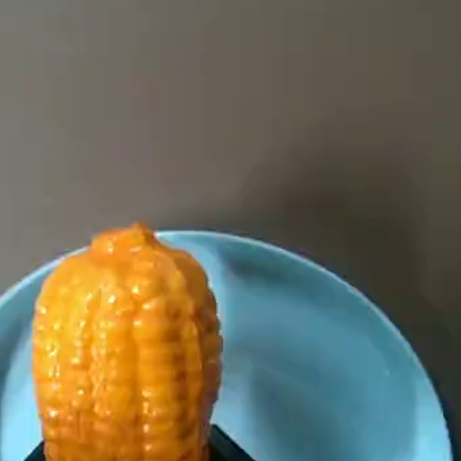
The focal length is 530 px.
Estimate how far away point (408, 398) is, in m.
0.197
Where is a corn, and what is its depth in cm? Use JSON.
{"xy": [125, 371], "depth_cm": 10.1}
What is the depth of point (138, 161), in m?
0.199
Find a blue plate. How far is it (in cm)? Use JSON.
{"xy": [335, 383], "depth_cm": 20.2}
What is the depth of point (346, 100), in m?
0.190
